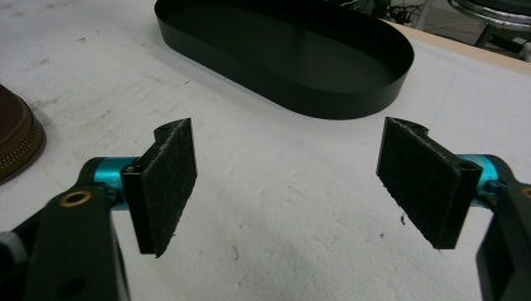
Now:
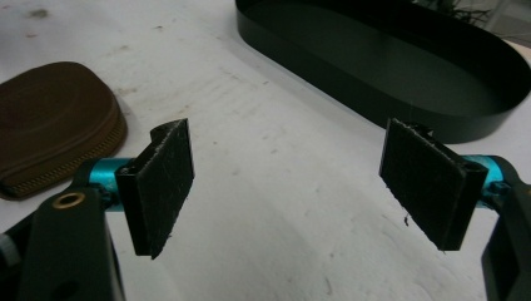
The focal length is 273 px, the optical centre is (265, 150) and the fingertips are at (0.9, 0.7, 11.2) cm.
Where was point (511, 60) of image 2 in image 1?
[401, 42]
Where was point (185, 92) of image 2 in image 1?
[108, 98]
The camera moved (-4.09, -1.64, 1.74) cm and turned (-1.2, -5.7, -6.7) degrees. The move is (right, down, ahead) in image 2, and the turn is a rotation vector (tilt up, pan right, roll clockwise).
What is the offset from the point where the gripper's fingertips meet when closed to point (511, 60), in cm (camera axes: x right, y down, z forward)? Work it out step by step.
Match in image 1: (401, 42)
Lens distortion: small
Without the rotation = (401, 42) rotated by (1.2, 5.7, 6.7) degrees = (451, 48)
Disparity in x = 451 - 511 = -60 px
Pixels from centre = 451 - 265 = 186 px
Depth = (focal length * move right - pixels from centre * move ahead) / disparity = (273 * (-4.09) - 186 * 1.74) / (-60) = (-1116.57 - 323.64) / (-60) = -1440.21 / (-60) = 24.0 cm
Right of the camera ≈ 21.8 cm
Down from the camera ≈ -7.9 cm
From the fingertips = (right, down, depth) - fingertips = (21.8, -7.9, 24.0) - (0.9, 0.7, 11.2) = (20.9, -8.6, 12.8) cm
Between the fingers? no
